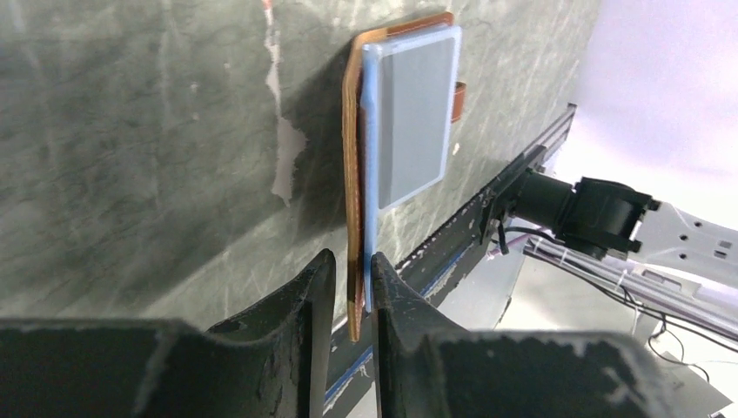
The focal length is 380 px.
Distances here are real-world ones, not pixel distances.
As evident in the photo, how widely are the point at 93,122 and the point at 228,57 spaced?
1.73 inches

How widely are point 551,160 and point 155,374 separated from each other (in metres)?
0.733

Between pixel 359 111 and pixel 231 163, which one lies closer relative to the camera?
pixel 231 163

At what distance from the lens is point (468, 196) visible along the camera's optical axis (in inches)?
14.66

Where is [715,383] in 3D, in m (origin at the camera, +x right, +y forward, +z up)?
(0.650, 0.696, -0.322)

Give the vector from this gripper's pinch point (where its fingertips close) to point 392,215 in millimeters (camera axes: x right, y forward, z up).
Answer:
(22, 106, 15)

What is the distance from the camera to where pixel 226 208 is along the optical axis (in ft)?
0.466

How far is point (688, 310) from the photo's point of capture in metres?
0.692

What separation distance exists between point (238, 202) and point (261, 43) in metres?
0.058

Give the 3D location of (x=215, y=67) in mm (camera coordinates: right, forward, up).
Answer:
(-48, 118, 45)

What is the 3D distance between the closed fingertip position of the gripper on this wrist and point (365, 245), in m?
0.020

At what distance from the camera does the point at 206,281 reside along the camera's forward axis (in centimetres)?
14.8

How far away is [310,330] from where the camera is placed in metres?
0.089

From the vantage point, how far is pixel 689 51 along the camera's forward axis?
542 mm

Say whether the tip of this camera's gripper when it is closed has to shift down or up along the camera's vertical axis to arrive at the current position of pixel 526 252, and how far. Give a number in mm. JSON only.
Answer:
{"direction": "down", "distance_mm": 71}

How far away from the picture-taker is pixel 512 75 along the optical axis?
1.122 feet

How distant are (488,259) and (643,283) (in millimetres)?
408

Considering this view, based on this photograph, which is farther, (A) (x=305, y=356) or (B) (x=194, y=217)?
(B) (x=194, y=217)

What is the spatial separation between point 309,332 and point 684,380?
945 millimetres

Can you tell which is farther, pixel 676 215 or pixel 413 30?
pixel 676 215

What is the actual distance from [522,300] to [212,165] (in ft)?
3.704

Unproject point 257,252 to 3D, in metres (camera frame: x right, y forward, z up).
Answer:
(-0.048, 0.164, -0.018)

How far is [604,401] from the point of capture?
0.030 m

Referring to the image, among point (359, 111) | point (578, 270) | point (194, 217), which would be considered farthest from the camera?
point (578, 270)

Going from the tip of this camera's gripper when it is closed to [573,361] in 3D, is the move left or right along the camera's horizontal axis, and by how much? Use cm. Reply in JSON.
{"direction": "right", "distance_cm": 2.4}

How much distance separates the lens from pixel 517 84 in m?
0.364

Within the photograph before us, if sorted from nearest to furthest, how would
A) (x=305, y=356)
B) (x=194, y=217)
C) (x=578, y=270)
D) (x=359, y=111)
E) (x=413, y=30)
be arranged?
(x=305, y=356), (x=194, y=217), (x=359, y=111), (x=413, y=30), (x=578, y=270)
